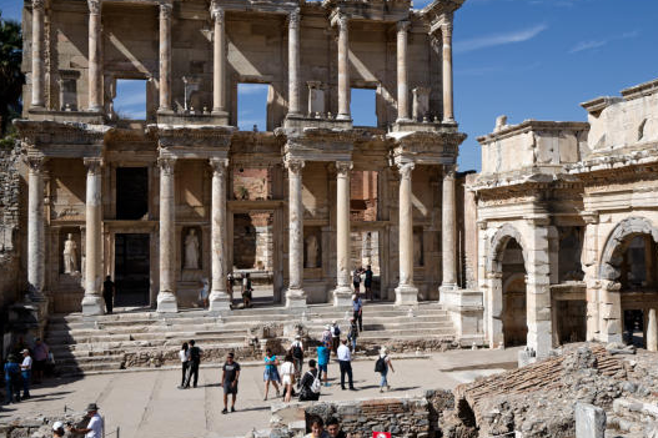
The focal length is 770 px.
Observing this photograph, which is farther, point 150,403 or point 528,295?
point 528,295

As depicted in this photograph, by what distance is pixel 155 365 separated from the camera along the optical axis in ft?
75.3

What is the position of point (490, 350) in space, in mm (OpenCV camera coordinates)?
(5311, 4324, 25123)

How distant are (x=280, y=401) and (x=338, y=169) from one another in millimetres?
11828

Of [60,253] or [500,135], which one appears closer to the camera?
[500,135]

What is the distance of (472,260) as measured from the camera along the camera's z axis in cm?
2882

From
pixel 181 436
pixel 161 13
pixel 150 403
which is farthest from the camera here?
pixel 161 13

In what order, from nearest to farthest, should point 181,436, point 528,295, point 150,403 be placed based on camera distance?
point 181,436 < point 150,403 < point 528,295

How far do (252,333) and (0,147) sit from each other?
11651 millimetres

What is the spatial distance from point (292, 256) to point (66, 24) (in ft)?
37.2

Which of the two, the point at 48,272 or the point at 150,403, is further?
the point at 48,272

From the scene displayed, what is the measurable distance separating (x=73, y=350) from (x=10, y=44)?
646 inches

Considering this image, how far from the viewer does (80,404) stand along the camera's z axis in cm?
1776

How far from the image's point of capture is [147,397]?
60.7ft

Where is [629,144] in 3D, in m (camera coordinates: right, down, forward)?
(6.59, -1.64, 16.37)

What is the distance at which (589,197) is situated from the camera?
17667 millimetres

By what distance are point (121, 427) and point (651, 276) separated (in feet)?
42.4

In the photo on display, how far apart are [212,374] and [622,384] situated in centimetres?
1191

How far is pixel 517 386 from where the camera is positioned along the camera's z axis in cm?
1483

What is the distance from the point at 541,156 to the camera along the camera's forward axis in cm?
2161

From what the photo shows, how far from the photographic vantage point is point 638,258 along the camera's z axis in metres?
25.5

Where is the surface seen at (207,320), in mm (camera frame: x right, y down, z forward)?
(-3907, 3281, 25517)

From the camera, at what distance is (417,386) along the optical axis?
62.1ft
